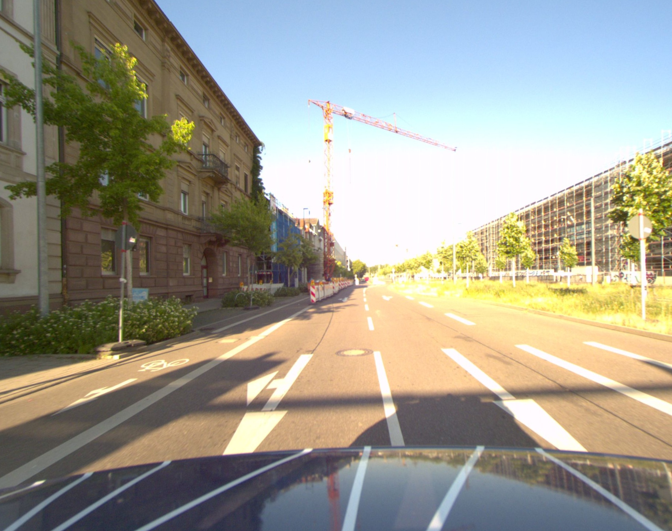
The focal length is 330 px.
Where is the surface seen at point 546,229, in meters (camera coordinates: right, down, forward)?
(50.30, -8.48, 75.05)

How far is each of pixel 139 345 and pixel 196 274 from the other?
44.6 feet

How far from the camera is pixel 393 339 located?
8.77 meters

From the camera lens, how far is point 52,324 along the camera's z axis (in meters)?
7.79

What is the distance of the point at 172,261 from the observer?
1913 centimetres

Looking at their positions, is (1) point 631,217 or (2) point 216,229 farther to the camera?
(2) point 216,229

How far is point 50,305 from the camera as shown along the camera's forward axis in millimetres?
12029

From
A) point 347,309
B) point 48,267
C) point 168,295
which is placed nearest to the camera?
point 48,267

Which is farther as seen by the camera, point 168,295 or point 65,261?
point 168,295

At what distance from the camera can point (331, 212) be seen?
1886 inches

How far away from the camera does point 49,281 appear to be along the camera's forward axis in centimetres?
1203

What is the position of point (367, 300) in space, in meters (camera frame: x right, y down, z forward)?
(2.24, 2.44, 22.41)

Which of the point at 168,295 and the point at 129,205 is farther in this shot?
the point at 168,295

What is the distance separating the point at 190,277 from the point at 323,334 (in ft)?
45.5

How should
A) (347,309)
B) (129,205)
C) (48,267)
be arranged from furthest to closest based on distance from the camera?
(347,309) → (48,267) → (129,205)

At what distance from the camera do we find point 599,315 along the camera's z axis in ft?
31.3

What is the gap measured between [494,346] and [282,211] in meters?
33.3

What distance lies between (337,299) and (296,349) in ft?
58.7

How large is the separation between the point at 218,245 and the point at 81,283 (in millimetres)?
11594

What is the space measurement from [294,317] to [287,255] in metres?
16.5

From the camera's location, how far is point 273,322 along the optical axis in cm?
1368

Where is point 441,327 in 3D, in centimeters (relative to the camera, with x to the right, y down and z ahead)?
(340, 199, 1031)

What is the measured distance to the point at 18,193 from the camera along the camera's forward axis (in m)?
9.08
